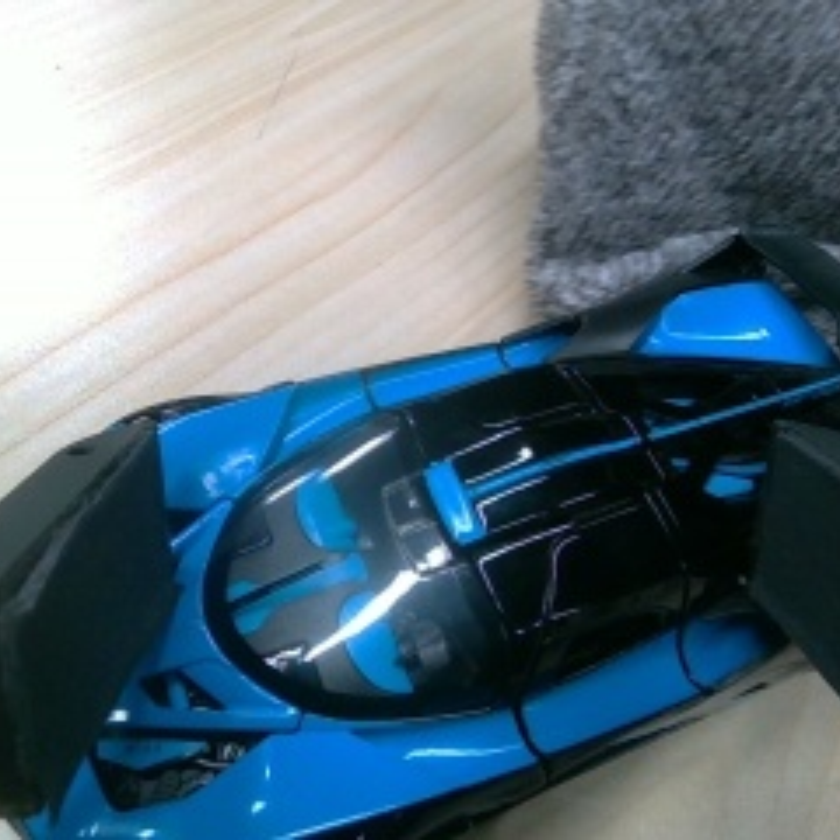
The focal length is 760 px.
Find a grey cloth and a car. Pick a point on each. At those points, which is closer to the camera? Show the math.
Grey cloth: pixel (747, 113), depth ≈ 15.7 cm
Car: pixel (463, 516), depth ≈ 9.4 cm
Compare the depths: 9.4 < 15.7
Answer: car
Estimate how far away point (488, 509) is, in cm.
9.5
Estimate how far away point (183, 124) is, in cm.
19.0
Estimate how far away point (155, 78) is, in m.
0.20
